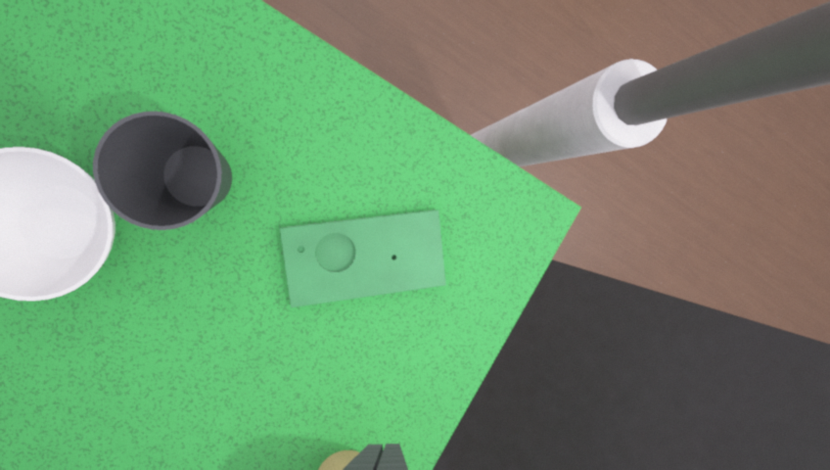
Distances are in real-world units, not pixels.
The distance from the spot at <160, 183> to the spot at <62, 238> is 9.9 centimeters.
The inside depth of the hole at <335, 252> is 0.5 centimeters.
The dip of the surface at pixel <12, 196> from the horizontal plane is 42°.
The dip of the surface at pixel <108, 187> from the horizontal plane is 80°.
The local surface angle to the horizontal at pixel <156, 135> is 80°.
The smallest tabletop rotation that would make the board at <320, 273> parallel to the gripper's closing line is 4°.
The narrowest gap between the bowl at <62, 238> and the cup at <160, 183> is 2.2 centimeters.
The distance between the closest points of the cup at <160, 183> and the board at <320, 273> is 5.5 centimeters.
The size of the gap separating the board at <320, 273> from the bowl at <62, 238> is 13.0 centimeters.
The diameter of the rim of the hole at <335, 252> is 3.9 centimeters.
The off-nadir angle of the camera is 11°.
